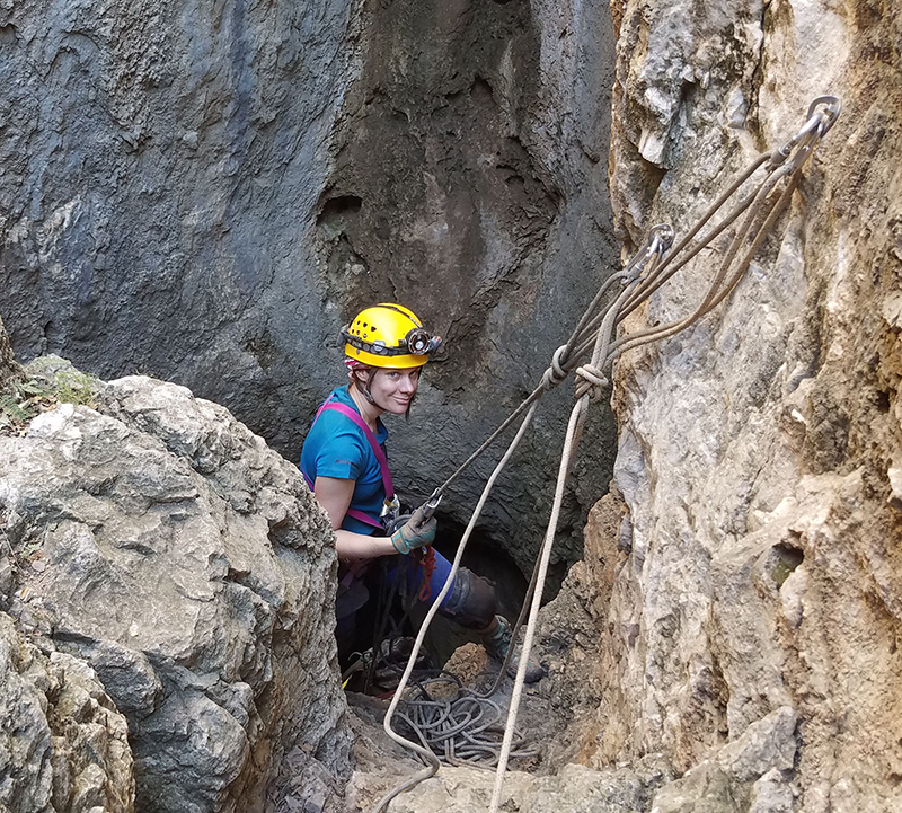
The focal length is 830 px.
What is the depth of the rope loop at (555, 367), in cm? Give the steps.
Edge pixels: (566, 344), (544, 389)
True span: about 12.8 cm
Span in the image = sqrt((566 - 544)^2 + (389 - 344)^2) = 50 px
Distance = focal length * true span / span in the image = 830 * 12.8 / 50 = 212.5 cm
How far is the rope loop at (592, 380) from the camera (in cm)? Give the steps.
Edge pixels: (591, 365), (591, 401)
True span: about 8.1 cm
Span in the image = 401 - 365 = 36 px
Distance = focal length * true span / span in the image = 830 * 8.1 / 36 = 186.8 cm
